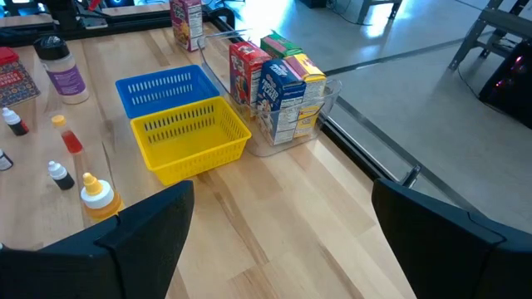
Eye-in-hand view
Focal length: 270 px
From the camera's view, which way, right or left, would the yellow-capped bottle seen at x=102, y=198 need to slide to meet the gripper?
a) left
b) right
b
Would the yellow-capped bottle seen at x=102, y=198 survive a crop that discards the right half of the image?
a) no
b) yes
b
